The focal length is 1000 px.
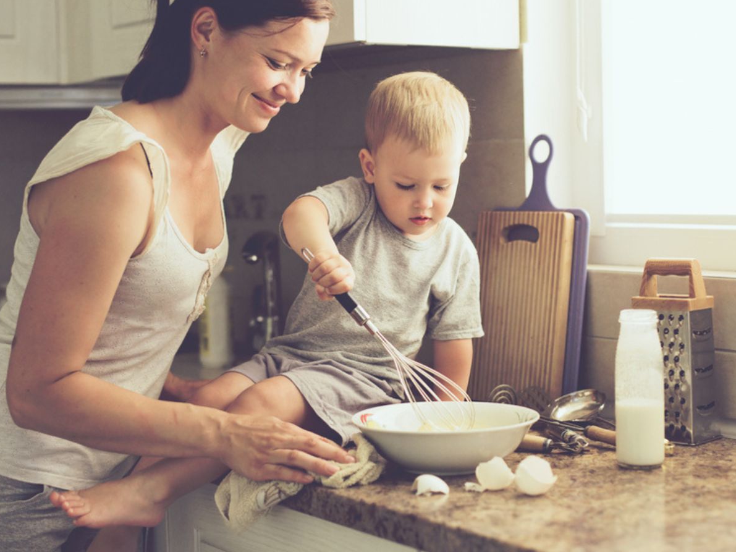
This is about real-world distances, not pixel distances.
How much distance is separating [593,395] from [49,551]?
0.77 metres

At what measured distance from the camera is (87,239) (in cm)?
108

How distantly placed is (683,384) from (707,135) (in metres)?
0.42

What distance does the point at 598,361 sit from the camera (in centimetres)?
155

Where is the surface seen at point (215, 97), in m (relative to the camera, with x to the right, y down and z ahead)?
(-0.19, -0.22, 1.26)

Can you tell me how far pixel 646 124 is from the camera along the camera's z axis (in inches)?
62.8

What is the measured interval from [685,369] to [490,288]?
0.39 meters

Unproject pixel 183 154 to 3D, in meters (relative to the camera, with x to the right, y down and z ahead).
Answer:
(-0.24, -0.16, 1.31)

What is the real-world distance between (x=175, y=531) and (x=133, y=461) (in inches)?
5.7

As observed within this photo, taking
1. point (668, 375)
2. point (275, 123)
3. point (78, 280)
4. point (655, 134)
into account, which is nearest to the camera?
point (78, 280)

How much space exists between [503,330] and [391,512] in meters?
0.58

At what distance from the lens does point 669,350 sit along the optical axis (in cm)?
134

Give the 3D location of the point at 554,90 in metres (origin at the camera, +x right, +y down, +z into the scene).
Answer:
(0.31, -0.31, 1.66)

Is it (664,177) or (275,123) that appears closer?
(664,177)

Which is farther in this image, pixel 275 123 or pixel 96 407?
pixel 275 123

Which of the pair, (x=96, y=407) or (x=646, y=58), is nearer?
(x=96, y=407)

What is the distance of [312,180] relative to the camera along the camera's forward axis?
205cm

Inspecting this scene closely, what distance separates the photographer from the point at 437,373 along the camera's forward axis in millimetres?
1334

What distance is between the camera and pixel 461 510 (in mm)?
1060

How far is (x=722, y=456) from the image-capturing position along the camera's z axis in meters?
1.26

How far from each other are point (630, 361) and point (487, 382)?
40 cm

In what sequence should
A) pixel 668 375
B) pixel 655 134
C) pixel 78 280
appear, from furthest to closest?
pixel 655 134, pixel 668 375, pixel 78 280

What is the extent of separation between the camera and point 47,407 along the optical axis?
1129mm
